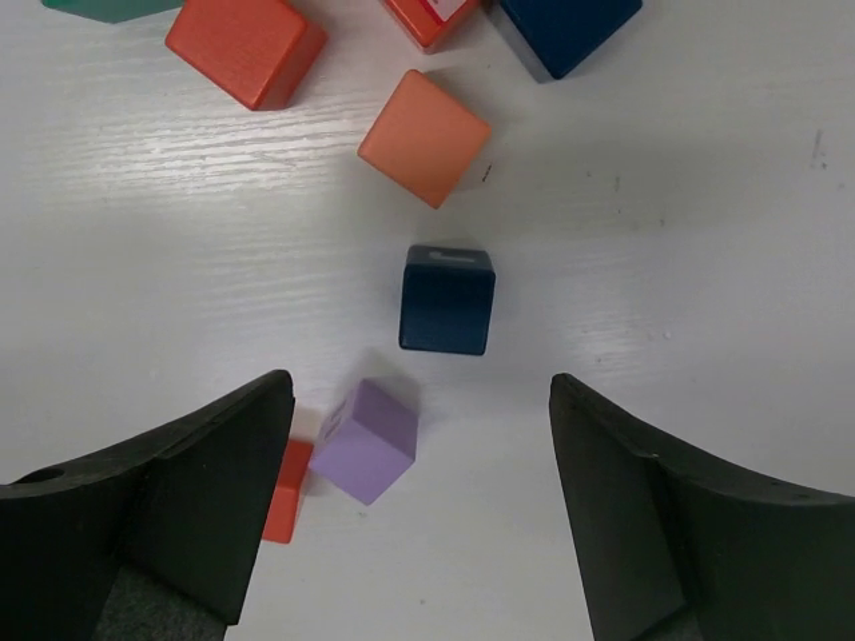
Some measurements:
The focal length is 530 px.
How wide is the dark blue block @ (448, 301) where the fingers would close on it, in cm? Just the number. 2.9
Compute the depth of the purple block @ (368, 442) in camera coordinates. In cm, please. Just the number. 19.2
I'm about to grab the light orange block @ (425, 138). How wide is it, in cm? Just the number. 3.0
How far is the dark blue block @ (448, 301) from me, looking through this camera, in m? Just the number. 0.172
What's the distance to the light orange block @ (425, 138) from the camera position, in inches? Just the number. 6.0
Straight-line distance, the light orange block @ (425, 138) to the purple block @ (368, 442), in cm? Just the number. 10.8
